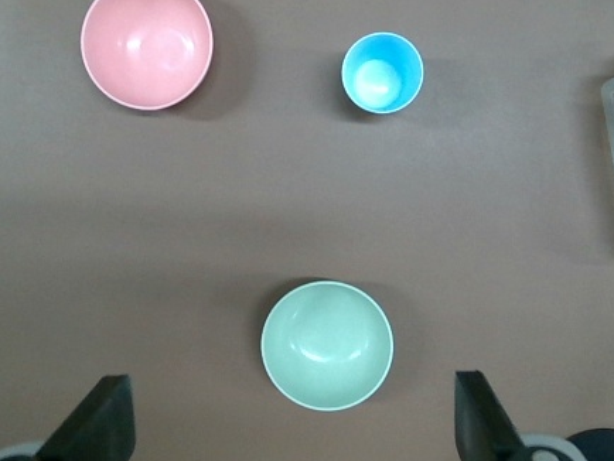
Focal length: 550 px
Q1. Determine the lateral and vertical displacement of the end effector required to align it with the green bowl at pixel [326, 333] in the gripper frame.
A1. right 0.9 cm, then down 15.6 cm

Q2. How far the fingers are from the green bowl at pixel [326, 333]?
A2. 44.6 cm

